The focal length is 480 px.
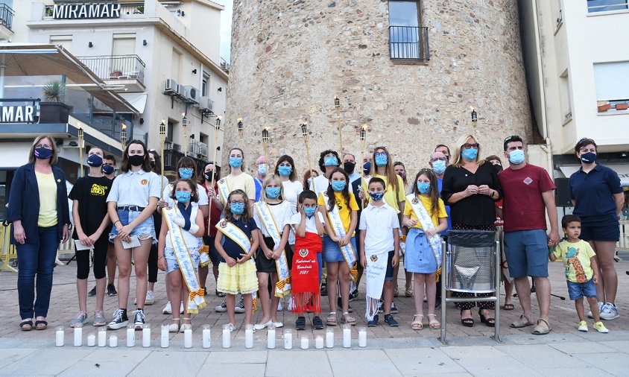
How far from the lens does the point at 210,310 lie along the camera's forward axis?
6480 millimetres

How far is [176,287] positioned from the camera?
5.19 metres

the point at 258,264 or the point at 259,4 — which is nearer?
the point at 258,264

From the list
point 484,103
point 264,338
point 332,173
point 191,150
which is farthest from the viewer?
point 191,150

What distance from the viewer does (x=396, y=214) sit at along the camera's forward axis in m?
5.77

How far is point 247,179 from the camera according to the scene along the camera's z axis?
6.41 metres

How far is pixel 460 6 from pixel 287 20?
5.24 metres

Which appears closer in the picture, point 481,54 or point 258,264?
point 258,264

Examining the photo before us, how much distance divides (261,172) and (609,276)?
4.68 m

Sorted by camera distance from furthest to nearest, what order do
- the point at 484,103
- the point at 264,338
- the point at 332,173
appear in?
the point at 484,103 > the point at 332,173 > the point at 264,338

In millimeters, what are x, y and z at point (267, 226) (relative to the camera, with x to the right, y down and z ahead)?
(-535, 426, 5457)

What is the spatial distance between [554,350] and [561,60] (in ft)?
45.4

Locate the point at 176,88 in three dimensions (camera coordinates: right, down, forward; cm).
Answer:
(-694, -506, 2434)

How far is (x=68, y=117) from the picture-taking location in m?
16.6

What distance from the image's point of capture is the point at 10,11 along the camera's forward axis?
950 inches

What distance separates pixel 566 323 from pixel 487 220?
151 cm

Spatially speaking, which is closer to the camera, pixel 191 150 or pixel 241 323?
pixel 241 323

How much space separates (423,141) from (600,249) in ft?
27.7

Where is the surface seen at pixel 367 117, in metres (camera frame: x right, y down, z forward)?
(1.53, -2.04, 13.85)

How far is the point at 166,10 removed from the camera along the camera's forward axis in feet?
81.2

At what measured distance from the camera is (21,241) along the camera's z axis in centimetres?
527

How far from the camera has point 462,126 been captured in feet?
46.1

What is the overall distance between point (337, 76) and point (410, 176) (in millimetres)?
3596
